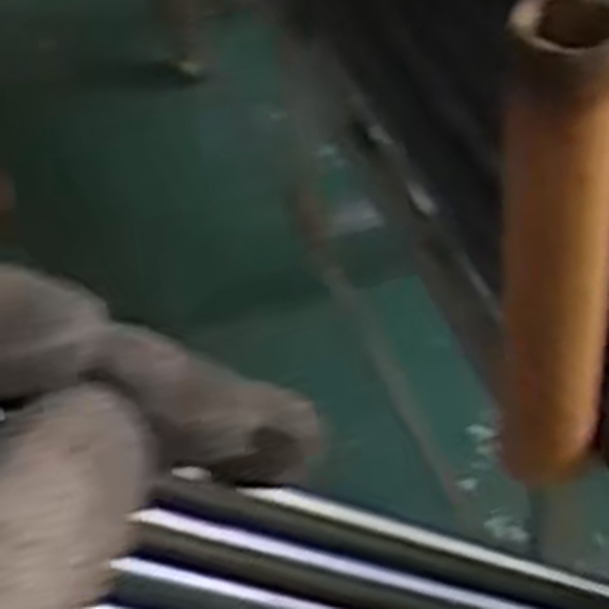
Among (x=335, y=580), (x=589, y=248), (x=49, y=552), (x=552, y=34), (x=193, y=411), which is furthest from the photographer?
(x=589, y=248)

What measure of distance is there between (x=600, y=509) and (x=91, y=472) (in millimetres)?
1808

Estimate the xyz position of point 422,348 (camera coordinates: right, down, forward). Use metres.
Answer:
(0.170, 0.064, 2.027)

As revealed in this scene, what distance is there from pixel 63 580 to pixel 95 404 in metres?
0.030

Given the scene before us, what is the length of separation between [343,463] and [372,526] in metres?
1.885

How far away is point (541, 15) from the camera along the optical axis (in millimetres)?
1047

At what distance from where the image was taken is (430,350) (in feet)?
6.627

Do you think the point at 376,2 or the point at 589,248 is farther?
the point at 376,2

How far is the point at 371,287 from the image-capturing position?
206.8 centimetres

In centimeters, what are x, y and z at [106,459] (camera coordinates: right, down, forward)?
(-3.3, 2.6, 24.1)

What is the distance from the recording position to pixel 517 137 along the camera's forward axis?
1.158 m

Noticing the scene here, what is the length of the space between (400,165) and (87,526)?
1603 millimetres

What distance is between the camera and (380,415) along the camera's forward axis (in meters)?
2.115

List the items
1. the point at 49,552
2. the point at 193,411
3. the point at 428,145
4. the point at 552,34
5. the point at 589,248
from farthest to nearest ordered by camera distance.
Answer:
1. the point at 428,145
2. the point at 589,248
3. the point at 552,34
4. the point at 193,411
5. the point at 49,552

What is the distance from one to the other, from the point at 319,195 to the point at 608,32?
1.101m

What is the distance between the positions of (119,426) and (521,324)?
105.6 cm

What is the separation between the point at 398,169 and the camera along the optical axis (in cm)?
181.5

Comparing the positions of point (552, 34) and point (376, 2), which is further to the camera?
point (376, 2)

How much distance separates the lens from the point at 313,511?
28.8cm

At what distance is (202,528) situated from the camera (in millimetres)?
275

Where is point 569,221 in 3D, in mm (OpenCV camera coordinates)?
(218, -69, 1156)

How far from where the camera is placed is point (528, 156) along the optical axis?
115.2 cm

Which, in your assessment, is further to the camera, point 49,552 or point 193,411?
point 193,411
